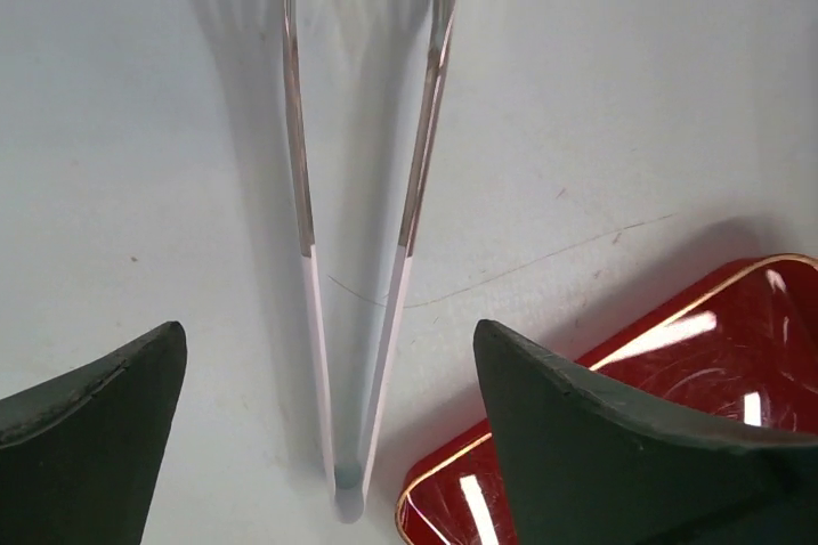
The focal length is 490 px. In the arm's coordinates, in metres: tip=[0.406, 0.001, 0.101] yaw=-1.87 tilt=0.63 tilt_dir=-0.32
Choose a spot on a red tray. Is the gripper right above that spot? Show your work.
Red tray: pixel (719, 351)
Spot straight below the gripper: (329, 263)
Offset right in the image ≈ 0.203 m
Offset up in the image ≈ -0.049 m
Image right, in the arm's axes = (cos(yaw), sin(yaw)) = (cos(-1.87), sin(-1.87)) = (-0.295, -0.956)
Image up, in the arm's axes = (-sin(yaw), cos(yaw)) = (0.956, -0.295)
Move = offset right × image right + offset up × image up = 0.203 × (-0.295, -0.956) + (-0.049) × (0.956, -0.295) = (-0.107, -0.180) m
Target = tip + move = (0.406, 0.001) + (-0.107, -0.180) = (0.299, -0.179) m
Distance to move = √((-0.107)² + (-0.180)²) = 0.209 m
Lined up (within 0.02 m)? 0.209 ≥ 0.02, so no
